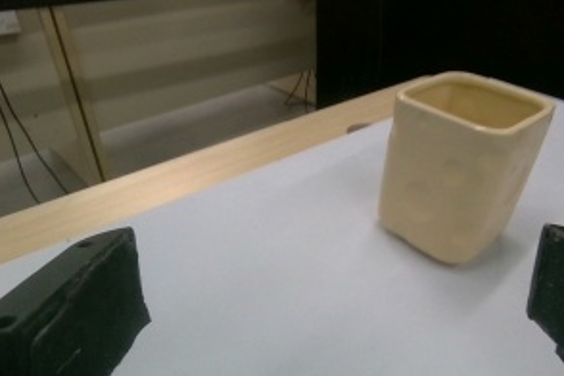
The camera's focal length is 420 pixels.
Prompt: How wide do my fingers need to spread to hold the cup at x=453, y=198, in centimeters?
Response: 9.2 centimeters

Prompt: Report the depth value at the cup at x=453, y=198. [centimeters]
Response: 26.1 centimeters

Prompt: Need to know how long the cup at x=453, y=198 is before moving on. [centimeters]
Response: 13.0 centimeters

